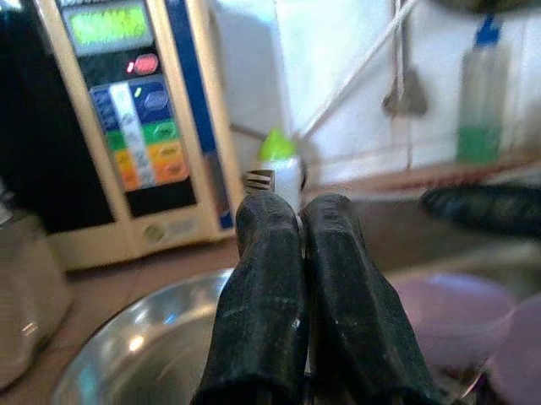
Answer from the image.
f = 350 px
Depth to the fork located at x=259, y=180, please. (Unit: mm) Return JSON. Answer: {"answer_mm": 438}
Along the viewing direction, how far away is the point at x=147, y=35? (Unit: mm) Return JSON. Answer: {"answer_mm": 298}
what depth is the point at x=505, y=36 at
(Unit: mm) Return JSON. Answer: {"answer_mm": 508}
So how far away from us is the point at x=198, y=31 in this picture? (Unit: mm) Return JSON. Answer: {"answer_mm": 306}
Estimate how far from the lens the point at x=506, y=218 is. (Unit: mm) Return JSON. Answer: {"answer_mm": 163}
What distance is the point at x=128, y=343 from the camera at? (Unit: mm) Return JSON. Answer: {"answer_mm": 241}
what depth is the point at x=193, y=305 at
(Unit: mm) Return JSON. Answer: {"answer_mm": 274}
